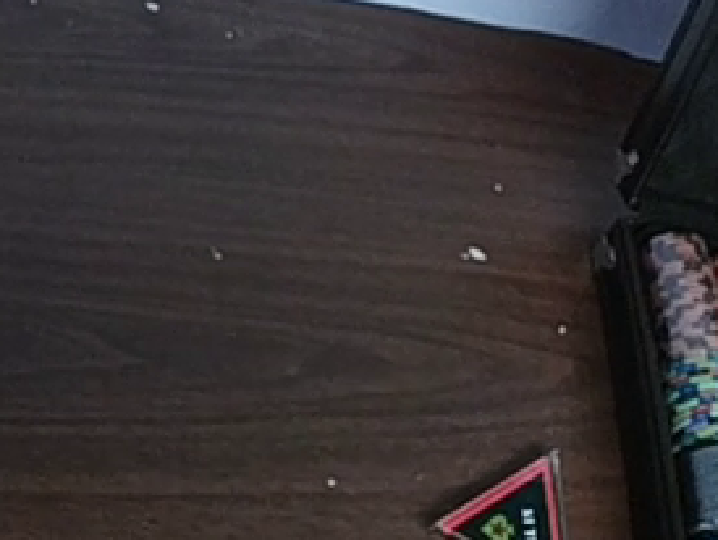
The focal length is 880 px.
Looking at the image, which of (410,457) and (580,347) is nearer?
(410,457)

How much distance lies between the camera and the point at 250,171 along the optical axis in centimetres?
40.9

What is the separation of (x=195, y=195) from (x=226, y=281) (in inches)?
1.83

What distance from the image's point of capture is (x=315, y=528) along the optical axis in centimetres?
32.7

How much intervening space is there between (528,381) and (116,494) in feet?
0.62

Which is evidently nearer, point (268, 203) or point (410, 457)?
point (410, 457)

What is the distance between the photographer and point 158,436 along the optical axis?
32.6 cm

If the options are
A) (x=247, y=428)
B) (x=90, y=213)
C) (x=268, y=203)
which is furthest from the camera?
(x=268, y=203)

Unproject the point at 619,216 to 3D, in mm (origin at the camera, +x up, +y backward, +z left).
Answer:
(27, -430, -131)

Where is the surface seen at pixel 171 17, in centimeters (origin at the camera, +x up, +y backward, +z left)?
(13.4, -44.9, 9.9)

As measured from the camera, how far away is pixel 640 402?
15.05 inches

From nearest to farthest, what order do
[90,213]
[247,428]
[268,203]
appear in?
[247,428]
[90,213]
[268,203]

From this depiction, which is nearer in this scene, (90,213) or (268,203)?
(90,213)

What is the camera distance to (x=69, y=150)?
0.38 metres

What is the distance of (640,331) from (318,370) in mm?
151

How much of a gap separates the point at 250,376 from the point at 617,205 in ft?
0.79

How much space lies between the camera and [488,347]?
1.304 ft

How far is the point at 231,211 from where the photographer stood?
1.291ft

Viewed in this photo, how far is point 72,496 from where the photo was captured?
0.30m

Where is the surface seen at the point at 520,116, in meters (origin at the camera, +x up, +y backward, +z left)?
(0.087, -0.492, -0.092)

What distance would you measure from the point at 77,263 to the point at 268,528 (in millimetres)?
134

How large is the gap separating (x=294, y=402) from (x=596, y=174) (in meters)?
0.24

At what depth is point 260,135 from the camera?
16.67 inches
